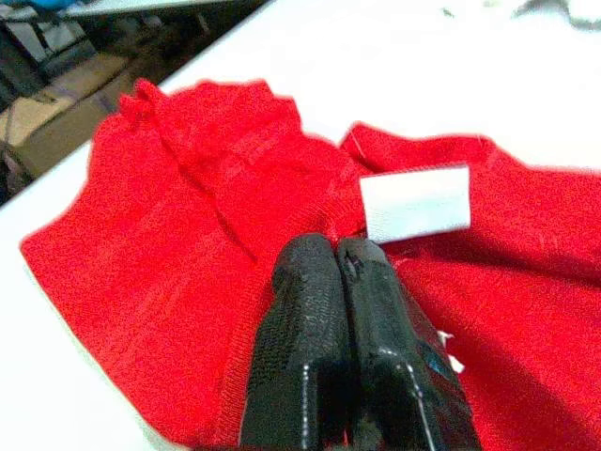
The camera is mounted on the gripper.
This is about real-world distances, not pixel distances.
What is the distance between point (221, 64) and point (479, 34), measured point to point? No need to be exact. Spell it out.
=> Two hundred eighty-five millimetres
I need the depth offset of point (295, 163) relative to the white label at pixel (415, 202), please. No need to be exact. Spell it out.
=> One hundred eighteen millimetres
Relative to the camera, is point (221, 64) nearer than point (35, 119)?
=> Yes
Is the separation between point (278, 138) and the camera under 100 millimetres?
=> No
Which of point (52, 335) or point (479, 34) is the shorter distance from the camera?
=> Point (52, 335)
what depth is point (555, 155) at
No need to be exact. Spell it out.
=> Two hundred thirteen millimetres
